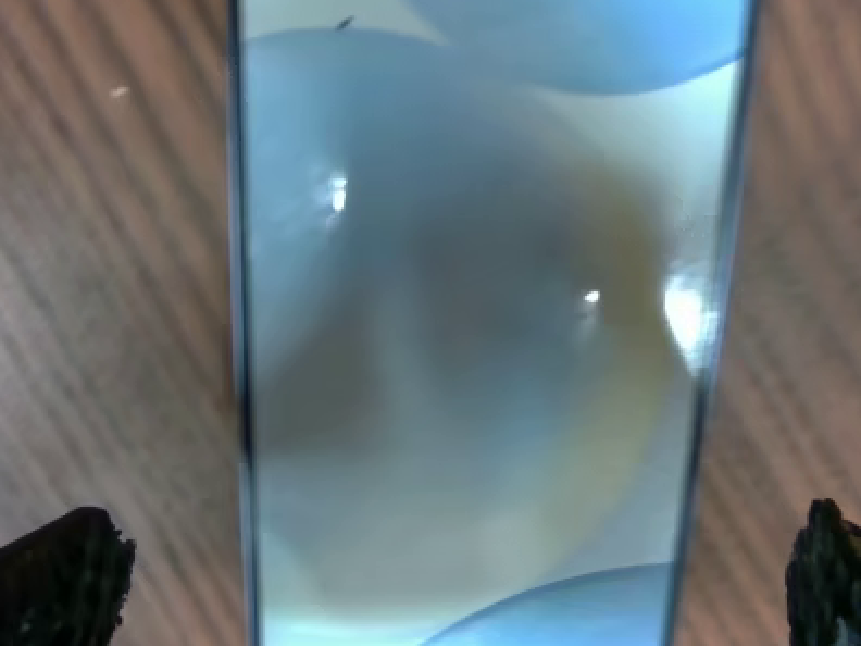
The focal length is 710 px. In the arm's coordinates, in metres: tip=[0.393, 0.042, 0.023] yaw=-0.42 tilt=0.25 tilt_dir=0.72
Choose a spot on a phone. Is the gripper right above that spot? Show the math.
Phone: pixel (492, 68)
Going straight down, the gripper lands at: (448, 475)
Gap right in the image ≈ 0.006 m
Gap up in the image ≈ 0.064 m
Image right, in the arm's axes = (cos(yaw), sin(yaw)) = (cos(-0.42), sin(-0.42)) = (0.913, -0.408)
Image up, in the arm's axes = (-sin(yaw), cos(yaw)) = (0.408, 0.913)
Move = gap right · image right + gap up · image up = 0.006 · (0.913, -0.408) + 0.064 · (0.408, 0.913) = (0.032, 0.056) m
Target = tip + move = (0.393, 0.042) + (0.032, 0.056) = (0.425, 0.098) m
Distance to move = √(0.032² + 0.056²) = 0.064 m
Lined up (within 0.02 m)? 0.064 ≥ 0.02, so no
